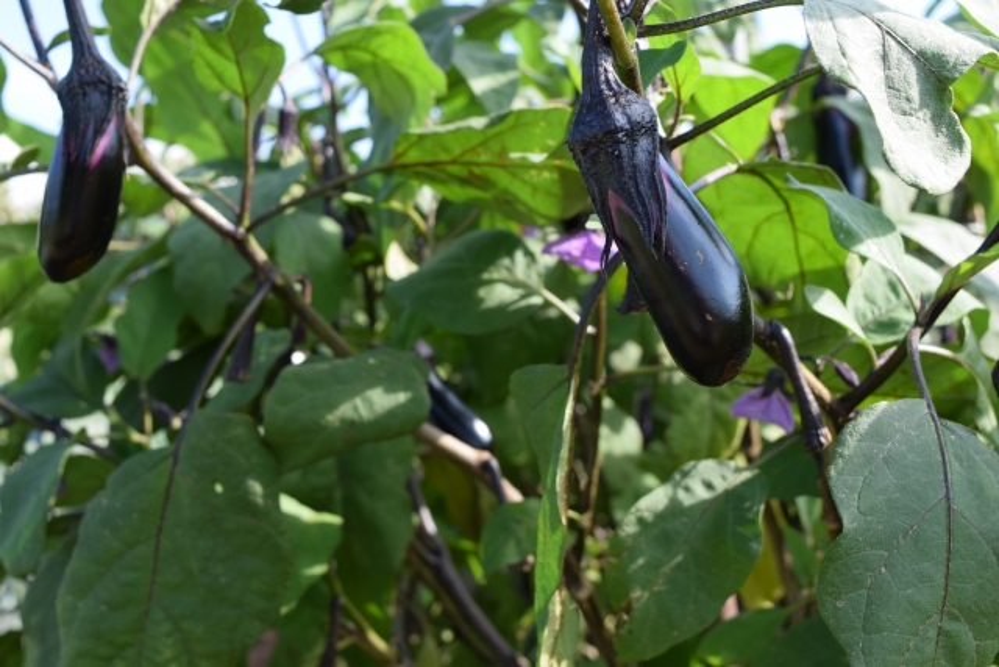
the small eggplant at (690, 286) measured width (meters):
0.041
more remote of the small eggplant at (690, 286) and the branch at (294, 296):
branch
